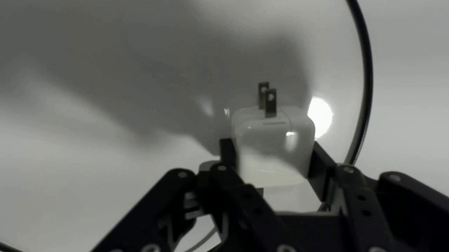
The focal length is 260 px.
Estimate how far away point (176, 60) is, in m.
0.152
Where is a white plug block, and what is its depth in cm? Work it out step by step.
Position in the image: (273, 139)
Opposite edges: (235, 147), (312, 146)
Apparent size = √((312 − 235)² + (147 − 146)²) = 77 px
Actual size ≈ 4.6 cm
Distance from the camera = focal length × actual size / apparent size = 260 × 4.6 / 77 = 15.5 cm
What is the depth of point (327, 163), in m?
0.136
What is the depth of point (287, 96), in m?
0.167
